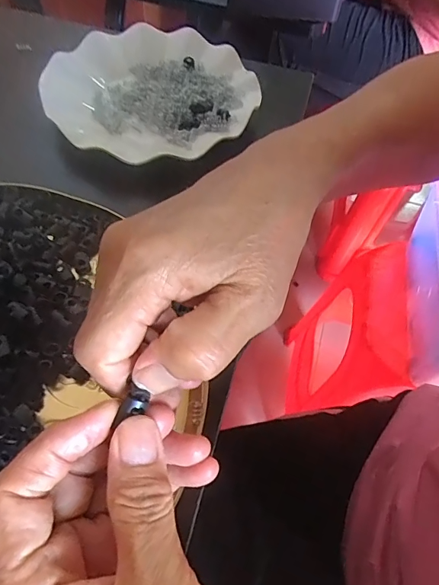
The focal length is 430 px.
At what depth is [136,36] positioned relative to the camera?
42.4 cm

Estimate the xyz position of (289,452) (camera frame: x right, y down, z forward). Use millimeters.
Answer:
(71, 162, 429)

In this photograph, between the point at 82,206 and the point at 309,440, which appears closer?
the point at 82,206

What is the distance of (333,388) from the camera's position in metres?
0.69

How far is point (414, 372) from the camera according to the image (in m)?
0.57

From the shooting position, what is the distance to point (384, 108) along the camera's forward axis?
242 mm

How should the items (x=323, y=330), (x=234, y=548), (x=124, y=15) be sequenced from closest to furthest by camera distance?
1. (x=234, y=548)
2. (x=124, y=15)
3. (x=323, y=330)

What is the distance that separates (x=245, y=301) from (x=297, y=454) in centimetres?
31.9

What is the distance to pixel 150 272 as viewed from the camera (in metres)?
0.15

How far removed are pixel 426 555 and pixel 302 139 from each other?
253mm

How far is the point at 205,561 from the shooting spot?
349 millimetres

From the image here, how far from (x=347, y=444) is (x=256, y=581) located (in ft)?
0.50

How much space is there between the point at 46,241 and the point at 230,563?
11.70 inches

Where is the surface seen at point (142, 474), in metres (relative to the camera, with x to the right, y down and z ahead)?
(-0.028, 0.066, 0.153)

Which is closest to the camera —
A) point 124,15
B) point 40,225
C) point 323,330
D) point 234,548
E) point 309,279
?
point 40,225

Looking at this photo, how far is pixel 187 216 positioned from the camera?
16.6 centimetres

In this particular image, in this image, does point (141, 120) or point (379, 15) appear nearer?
point (141, 120)

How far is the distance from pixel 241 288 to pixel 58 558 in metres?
0.11

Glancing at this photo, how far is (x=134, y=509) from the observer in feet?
0.48

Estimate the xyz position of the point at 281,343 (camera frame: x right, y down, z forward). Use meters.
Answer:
(0.156, 0.129, 1.064)

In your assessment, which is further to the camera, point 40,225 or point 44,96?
point 44,96

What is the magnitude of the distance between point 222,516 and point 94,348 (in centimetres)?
29.0

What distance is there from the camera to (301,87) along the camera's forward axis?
44.6 cm
